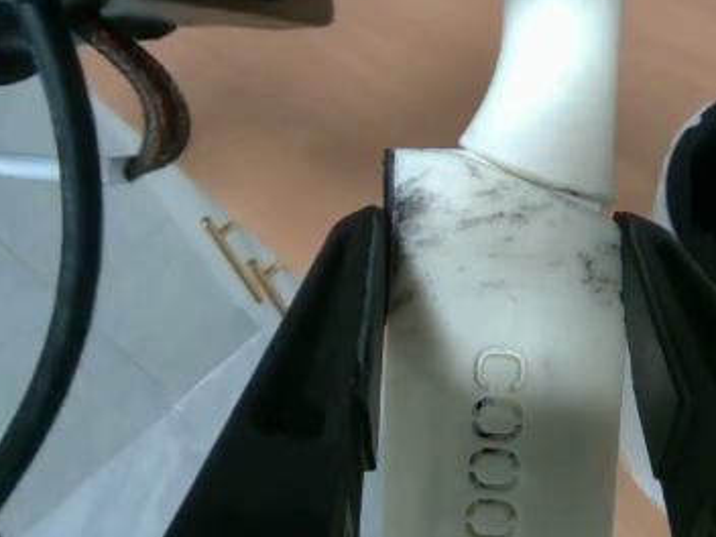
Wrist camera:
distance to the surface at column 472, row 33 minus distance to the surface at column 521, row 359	571 millimetres.
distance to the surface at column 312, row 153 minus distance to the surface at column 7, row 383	-513 millimetres.
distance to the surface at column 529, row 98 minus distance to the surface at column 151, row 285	-1028 millimetres.
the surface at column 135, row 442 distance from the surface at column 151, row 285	354 millimetres.
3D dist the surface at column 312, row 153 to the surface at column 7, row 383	783 millimetres.
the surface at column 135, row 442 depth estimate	1334 millimetres.
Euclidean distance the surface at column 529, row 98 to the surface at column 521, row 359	54 millimetres.
